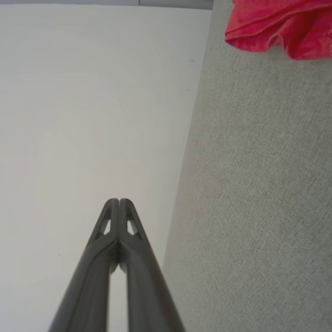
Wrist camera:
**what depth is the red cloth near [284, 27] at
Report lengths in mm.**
Looks like 146 millimeters.

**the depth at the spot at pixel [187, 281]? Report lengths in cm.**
The spot at pixel [187, 281] sits about 36.9 centimeters away.

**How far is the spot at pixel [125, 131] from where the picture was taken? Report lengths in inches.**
Around 22.6 inches.

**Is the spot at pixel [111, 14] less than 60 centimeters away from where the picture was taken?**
yes

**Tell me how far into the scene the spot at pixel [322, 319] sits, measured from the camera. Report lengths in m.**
I'd estimate 0.156 meters.

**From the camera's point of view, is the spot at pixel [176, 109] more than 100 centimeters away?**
no

